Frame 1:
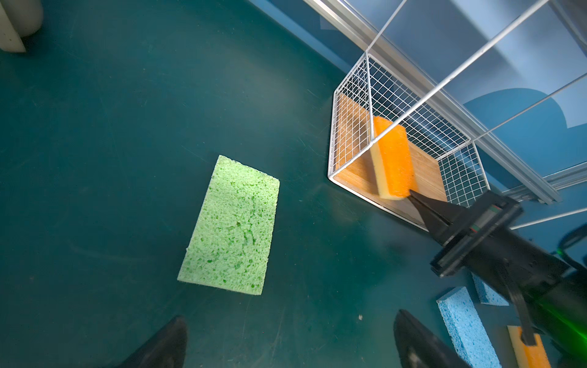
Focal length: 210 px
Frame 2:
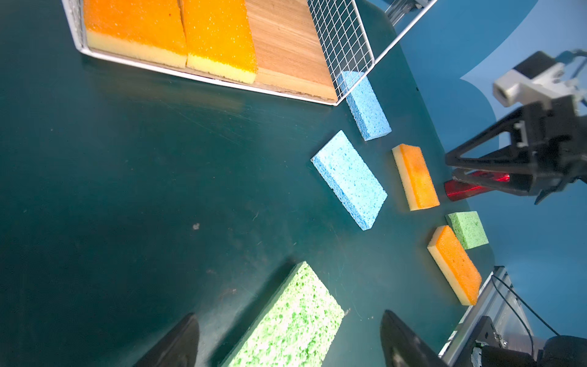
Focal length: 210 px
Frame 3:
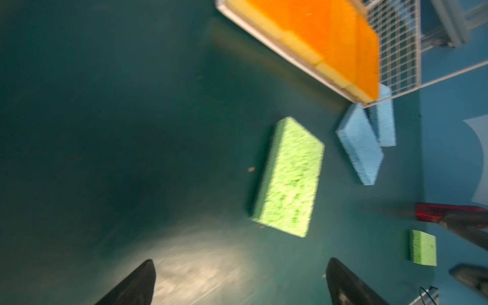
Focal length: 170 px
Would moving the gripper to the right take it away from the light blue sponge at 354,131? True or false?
false
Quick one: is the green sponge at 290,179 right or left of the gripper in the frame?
right
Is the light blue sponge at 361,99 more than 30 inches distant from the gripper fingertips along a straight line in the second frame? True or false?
false
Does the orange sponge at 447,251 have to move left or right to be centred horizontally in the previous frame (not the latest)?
left
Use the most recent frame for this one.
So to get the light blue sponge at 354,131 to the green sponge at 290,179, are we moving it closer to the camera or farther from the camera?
closer
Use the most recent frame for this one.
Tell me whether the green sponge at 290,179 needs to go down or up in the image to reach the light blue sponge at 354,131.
up
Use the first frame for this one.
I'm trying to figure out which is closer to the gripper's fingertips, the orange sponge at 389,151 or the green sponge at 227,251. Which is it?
the green sponge
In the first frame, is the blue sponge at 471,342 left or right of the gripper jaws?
right
